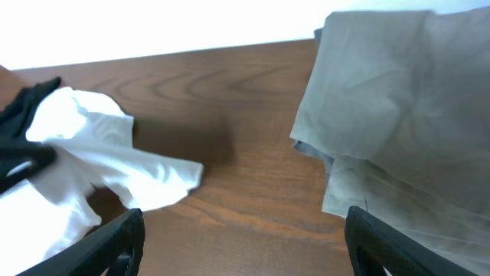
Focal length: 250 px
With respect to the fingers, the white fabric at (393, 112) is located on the right.
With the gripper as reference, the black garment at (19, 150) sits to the left.
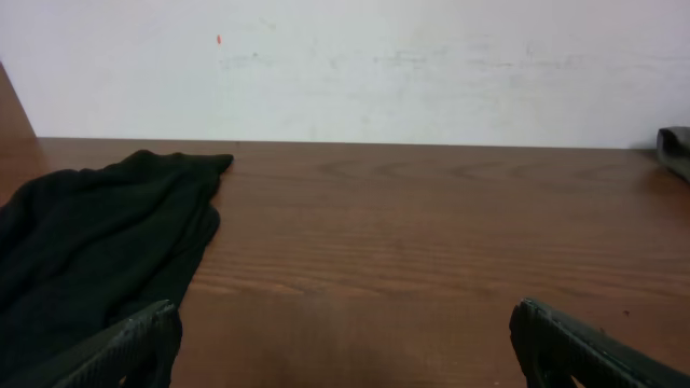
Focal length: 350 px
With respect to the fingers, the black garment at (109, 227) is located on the left.
